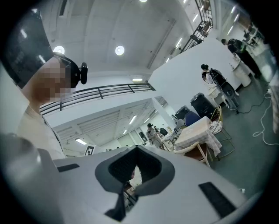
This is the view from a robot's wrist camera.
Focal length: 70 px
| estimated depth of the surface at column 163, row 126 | 213.7 in |
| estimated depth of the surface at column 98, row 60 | 104.3 in |
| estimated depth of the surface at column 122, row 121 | 151.4 in |
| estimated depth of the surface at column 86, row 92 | 82.0 in |
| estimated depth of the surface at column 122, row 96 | 95.1 in |
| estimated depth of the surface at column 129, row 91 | 115.1 in |
